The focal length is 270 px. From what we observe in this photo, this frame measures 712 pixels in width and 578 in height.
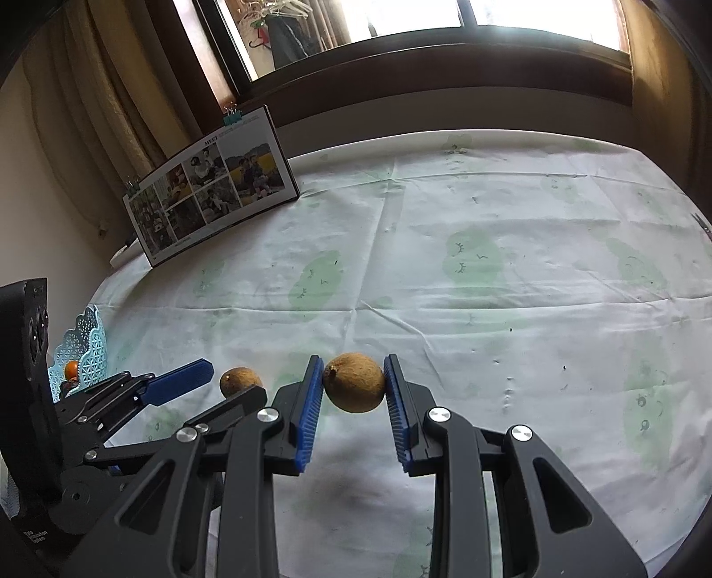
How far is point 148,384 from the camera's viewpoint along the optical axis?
5.22 inches

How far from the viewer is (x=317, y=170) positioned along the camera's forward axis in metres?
0.390

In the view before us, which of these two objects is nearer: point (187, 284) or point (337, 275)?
point (337, 275)

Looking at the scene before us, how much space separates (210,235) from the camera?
36.8 centimetres

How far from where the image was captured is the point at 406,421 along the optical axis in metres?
0.076

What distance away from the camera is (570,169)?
23.1 cm

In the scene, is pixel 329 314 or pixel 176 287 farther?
pixel 176 287

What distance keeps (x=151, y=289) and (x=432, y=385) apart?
1.319 feet

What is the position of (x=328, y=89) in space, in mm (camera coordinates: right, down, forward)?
(-64, -512, 544)

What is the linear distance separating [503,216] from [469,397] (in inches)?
6.47

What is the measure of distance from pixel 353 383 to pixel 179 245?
15.87 inches

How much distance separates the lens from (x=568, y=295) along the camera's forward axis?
0.460ft

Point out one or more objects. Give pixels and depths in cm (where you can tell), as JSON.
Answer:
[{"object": "white cloth", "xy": [489, 289], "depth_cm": 16.6}, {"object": "orange fruit", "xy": [71, 370]}]

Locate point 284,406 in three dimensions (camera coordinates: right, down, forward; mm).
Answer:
(-23, 37, 83)

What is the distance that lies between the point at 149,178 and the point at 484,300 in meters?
0.474

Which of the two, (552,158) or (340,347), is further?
(552,158)

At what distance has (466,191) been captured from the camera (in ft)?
0.814

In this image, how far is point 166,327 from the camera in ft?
0.825
